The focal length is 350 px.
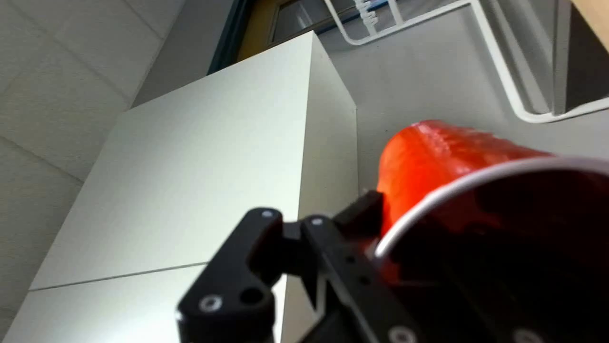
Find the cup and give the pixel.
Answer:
[437, 147]

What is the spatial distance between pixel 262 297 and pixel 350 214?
5.5 centimetres

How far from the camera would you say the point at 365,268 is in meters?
0.094

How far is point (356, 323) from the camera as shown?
0.081 metres

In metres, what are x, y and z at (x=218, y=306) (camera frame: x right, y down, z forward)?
(-0.021, 0.032, 0.084)

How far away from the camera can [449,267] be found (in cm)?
9.5

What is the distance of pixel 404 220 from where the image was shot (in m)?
0.106

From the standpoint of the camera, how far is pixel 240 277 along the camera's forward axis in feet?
0.310

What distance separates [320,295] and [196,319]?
0.046 metres

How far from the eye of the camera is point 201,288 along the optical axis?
0.090 metres

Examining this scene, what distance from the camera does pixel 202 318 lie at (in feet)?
0.262

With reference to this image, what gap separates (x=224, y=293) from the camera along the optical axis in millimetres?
89

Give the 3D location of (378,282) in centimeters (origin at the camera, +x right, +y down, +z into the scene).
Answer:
(1.8, 2.8, 8.7)

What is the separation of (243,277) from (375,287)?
3.5 centimetres
